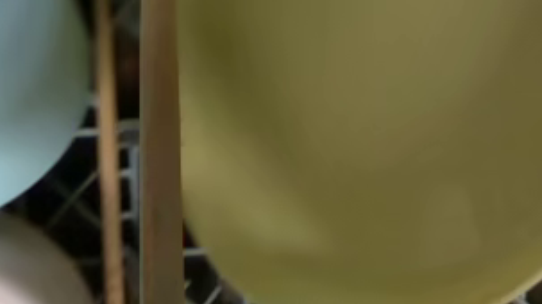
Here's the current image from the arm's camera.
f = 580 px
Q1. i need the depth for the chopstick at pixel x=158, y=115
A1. The chopstick at pixel x=158, y=115 lies at roughly 0.110 meters from the camera.

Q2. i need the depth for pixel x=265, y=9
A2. Pixel x=265, y=9 lies at roughly 0.212 meters from the camera.

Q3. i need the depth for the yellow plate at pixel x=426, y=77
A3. The yellow plate at pixel x=426, y=77 lies at roughly 0.170 meters from the camera.

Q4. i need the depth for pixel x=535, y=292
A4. Pixel x=535, y=292 lies at roughly 0.339 meters from the camera.

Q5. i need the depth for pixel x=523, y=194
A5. Pixel x=523, y=194 lies at roughly 0.143 meters from the camera.

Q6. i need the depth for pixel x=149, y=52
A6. Pixel x=149, y=52 lies at roughly 0.114 meters from the camera.

